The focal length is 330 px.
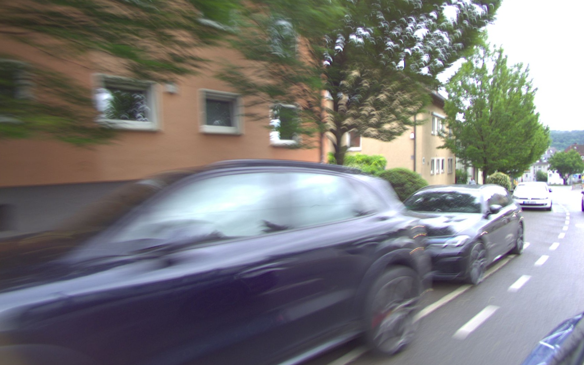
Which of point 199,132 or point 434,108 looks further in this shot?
point 434,108

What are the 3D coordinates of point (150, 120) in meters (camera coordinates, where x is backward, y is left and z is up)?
(-8.25, 3.60, 1.51)

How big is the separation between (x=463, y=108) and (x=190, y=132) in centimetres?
1608

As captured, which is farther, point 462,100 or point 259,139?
point 462,100

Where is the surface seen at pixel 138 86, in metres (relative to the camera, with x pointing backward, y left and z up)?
(-4.31, 2.03, 1.22)

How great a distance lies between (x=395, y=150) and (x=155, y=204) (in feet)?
69.5

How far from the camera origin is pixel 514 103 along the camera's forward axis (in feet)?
55.1

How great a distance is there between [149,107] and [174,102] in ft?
2.07

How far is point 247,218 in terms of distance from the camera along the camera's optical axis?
389 cm

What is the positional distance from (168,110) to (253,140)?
110 inches

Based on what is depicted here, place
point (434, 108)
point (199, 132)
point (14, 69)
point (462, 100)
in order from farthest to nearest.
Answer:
point (434, 108) > point (462, 100) > point (199, 132) > point (14, 69)

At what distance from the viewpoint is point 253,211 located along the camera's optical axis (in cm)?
411

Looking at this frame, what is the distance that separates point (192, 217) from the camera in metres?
3.43

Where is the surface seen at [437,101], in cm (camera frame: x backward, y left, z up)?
(-2323, -1020, 545)

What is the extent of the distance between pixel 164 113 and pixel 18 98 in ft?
14.6

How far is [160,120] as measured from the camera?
8252mm

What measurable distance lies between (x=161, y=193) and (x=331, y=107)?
17.4 feet

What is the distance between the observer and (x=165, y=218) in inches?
140

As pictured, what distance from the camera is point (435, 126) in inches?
908

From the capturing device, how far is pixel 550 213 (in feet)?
49.6

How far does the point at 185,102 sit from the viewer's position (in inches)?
343

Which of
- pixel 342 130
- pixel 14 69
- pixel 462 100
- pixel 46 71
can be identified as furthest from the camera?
pixel 462 100
